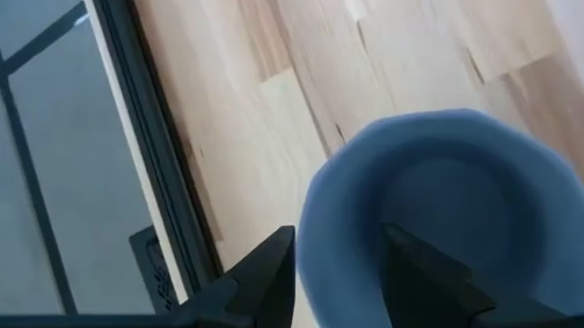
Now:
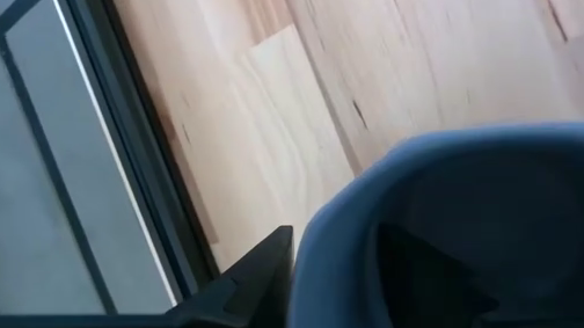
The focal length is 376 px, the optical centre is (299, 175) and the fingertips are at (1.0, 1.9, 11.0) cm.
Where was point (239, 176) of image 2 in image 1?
[244, 185]
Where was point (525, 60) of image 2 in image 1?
[457, 96]
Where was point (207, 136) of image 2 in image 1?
[219, 153]
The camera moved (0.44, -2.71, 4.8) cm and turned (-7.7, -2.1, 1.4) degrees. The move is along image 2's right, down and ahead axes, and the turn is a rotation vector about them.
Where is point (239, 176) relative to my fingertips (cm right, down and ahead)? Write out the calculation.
In image 1: (244, 185)
Lens distortion: small
With the camera's turn undone = (244, 185) rotated by (7.7, 2.1, -1.4) degrees = (257, 136)
Shift in y = 136 - 176 = -40 px
Pixels from centre = 136 - 175 = -39 px
Depth = (focal length × move down - pixels from centre × move ahead) / shift = (376 × (-2.71) - (-39) × 4.8) / (-40) = (-1018.96 - (-187.2)) / (-40) = -831.76 / (-40) = 20.8 cm
Right of the camera = (x - centre x) × depth / focal length = (239 - 299) × 20.8 / 376 = -3.3 cm
Down from the camera = (y - centre y) × depth / focal length = (176 - 175) × 20.8 / 376 = 0.1 cm
From the fingertips = (right, down, depth) - fingertips = (-3.3, 0.1, 20.8) - (1.0, 1.9, 11.0) = (-4.3, -1.8, 9.8) cm
If I closed now, would that point be between the fingertips? no
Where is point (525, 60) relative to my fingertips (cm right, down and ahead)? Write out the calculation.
In image 1: (457, 96)
Lens distortion: small
With the camera's turn undone = (457, 96) rotated by (7.7, 2.1, -1.4) degrees = (477, 35)
Shift in x = 477 - 525 = -48 px
Pixels from centre = 477 - 299 = 178 px
Depth = (focal length × move right - pixels from centre × move ahead) / shift = (376 × 0.44 - 178 × 4.8) / (-48) = (165.44 - 854.4) / (-48) = -688.96 / (-48) = 14.4 cm
Right of the camera = (x - centre x) × depth / focal length = (525 - 299) × 14.4 / 376 = 8.7 cm
Down from the camera = (y - centre y) × depth / focal length = (60 - 175) × 14.4 / 376 = -4.4 cm
From the fingertips = (right, down, depth) - fingertips = (8.7, -4.4, 14.4) - (1.0, 1.9, 11.0) = (7.7, -6.3, 3.4) cm
If I closed now, would that point be between the fingertips? no
